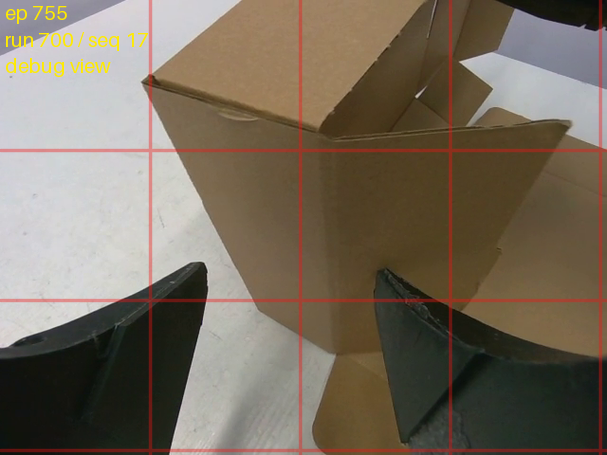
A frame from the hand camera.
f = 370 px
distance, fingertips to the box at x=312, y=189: 45 mm
